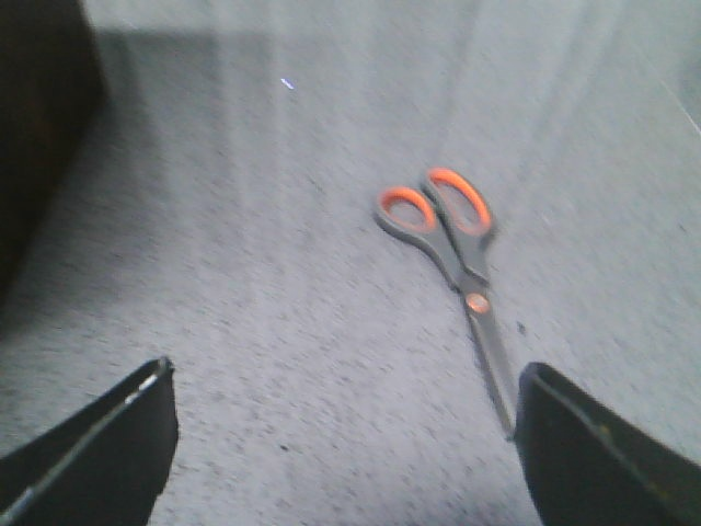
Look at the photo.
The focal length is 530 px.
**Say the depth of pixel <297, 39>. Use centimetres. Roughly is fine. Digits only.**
51

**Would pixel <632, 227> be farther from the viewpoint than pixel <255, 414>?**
yep

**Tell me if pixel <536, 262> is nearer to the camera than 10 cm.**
nope

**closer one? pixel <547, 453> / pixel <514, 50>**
pixel <547, 453>

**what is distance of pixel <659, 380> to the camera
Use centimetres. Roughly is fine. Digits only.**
30

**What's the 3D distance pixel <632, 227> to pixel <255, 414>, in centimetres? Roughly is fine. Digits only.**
28

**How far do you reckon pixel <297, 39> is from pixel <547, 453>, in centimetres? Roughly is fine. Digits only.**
48

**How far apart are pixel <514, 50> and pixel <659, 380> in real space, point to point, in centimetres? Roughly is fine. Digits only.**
35

